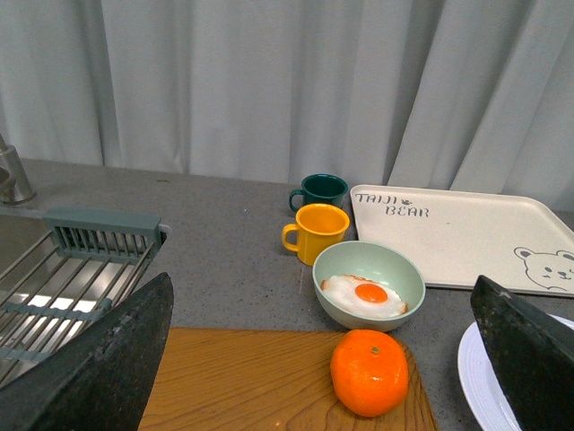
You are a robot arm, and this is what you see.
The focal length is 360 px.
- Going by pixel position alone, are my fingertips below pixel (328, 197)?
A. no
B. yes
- B
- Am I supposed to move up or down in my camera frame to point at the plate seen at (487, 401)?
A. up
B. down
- B
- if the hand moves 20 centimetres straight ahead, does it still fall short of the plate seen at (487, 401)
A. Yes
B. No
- B
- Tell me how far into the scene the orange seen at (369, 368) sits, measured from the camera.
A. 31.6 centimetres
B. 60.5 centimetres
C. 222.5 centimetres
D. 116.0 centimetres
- A
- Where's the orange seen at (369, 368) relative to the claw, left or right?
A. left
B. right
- B
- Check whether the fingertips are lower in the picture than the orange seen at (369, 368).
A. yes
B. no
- B
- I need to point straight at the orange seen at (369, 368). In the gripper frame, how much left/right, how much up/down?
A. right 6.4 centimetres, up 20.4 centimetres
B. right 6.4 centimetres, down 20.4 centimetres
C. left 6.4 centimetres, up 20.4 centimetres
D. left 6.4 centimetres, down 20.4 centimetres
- B
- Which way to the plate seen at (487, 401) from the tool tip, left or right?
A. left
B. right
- B
